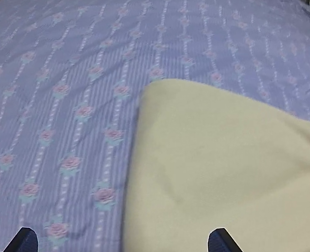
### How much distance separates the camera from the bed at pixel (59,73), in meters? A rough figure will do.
0.36 meters

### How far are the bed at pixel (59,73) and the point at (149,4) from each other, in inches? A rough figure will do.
14 inches

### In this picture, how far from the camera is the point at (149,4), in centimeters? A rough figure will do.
56 centimeters

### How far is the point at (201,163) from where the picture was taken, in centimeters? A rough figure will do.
23 centimeters

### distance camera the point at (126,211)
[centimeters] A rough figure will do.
21 centimeters

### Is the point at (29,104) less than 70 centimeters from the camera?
Yes

